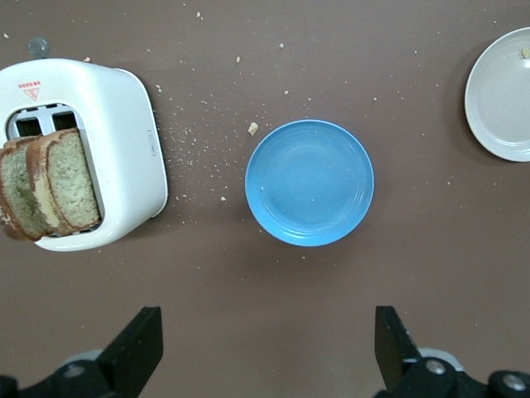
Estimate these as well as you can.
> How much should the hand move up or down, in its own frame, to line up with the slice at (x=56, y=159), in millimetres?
up by 62 millimetres
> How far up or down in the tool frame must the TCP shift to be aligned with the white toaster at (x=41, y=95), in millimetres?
up by 131 millimetres
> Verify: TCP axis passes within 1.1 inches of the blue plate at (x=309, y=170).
no
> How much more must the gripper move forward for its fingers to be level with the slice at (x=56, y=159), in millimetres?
202 millimetres
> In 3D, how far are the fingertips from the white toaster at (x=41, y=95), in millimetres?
383 millimetres
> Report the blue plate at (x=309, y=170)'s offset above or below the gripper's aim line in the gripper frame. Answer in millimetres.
up by 36 millimetres
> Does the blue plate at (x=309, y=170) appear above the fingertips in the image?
yes
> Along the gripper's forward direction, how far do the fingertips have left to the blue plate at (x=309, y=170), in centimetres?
41.3 centimetres
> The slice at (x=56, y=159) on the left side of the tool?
yes
